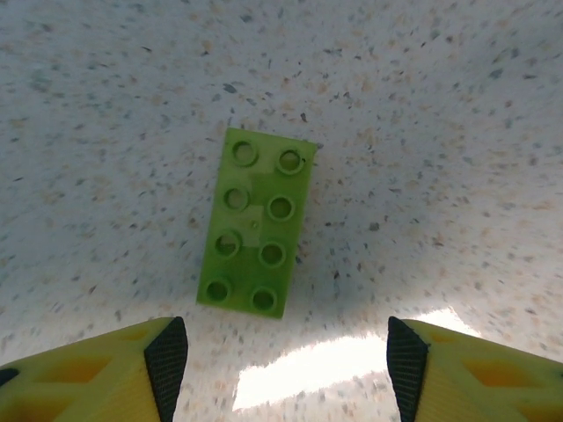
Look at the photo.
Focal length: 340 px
Estimate the distance between the camera and the lime green lego at <258, 224>. No need to be exact.
It's about 12 centimetres away.

how far is the lime green lego at <258, 224> from the point at <38, 301> in real life
No need to be exact.
Roughly 9 centimetres.

What's the straight distance from the point at <225, 207> over to the point at <76, 333>? No need to be exact.
Just about 8 centimetres.

